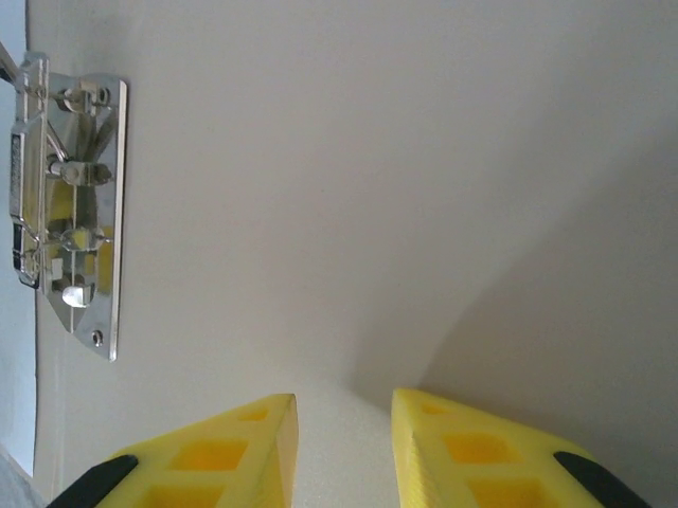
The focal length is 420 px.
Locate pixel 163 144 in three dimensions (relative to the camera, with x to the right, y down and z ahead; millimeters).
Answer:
(-55, -34, 127)

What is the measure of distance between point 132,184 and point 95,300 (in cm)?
5.0

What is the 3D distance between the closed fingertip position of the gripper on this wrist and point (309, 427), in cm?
2.0

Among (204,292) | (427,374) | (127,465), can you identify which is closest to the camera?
(127,465)

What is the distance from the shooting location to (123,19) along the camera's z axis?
131mm

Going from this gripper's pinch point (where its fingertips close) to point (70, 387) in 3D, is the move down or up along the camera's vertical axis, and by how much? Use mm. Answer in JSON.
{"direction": "down", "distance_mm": 24}

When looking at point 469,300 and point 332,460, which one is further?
point 332,460

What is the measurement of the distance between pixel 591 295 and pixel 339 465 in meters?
0.072

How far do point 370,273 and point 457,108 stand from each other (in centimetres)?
3.9

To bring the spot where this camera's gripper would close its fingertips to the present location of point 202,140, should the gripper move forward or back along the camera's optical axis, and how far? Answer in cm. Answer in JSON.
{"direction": "forward", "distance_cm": 2.4}

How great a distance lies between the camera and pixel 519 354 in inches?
3.06

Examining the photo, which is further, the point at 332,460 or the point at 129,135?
the point at 129,135

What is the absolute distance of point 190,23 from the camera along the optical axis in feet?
0.378

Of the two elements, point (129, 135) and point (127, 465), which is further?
point (129, 135)

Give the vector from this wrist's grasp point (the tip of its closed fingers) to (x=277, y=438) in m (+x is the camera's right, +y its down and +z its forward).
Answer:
(-0.012, -0.004, -0.022)

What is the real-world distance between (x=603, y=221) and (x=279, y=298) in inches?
2.92

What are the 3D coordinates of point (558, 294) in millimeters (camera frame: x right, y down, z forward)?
(39, 7, 73)

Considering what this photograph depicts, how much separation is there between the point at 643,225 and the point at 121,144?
0.471 feet

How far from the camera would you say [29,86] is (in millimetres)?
123

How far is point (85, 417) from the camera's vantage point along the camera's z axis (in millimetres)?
178

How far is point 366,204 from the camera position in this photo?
9.2cm

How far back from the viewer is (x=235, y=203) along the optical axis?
0.113 m

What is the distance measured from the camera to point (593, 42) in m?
0.066

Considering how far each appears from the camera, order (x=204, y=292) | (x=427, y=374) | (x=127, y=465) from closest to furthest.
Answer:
1. (x=127, y=465)
2. (x=427, y=374)
3. (x=204, y=292)

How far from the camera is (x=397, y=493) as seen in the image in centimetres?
9.5

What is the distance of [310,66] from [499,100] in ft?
0.145

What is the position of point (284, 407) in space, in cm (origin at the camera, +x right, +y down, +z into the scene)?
(-1.1, 3.0, 8.2)
